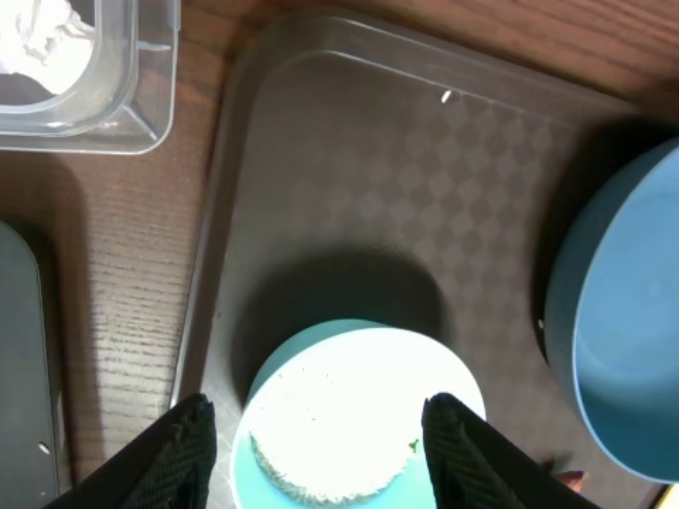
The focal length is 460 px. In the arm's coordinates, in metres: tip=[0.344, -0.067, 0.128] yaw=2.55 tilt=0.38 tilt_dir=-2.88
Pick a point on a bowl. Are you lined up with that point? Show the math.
Bowl: pixel (657, 299)
Spot straight below the gripper: (243, 276)
Offset right in the image ≈ 0.259 m
Offset up in the image ≈ -0.025 m
Image right, in the arm's axes = (cos(yaw), sin(yaw)) = (cos(2.55), sin(2.55)) = (-0.830, 0.558)
Image up, in the arm's axes = (-sin(yaw), cos(yaw)) = (-0.558, -0.830)
Move = offset right × image right + offset up × image up = 0.259 × (-0.830, 0.558) + (-0.025) × (-0.558, -0.830) = (-0.201, 0.165) m
New position = tip + move = (0.344, -0.067) + (-0.201, 0.165) = (0.143, 0.098) m
Length of the move = √((-0.201)² + 0.165²) = 0.260 m
Lined up (within 0.02 m)? 0.260 ≥ 0.02, so no
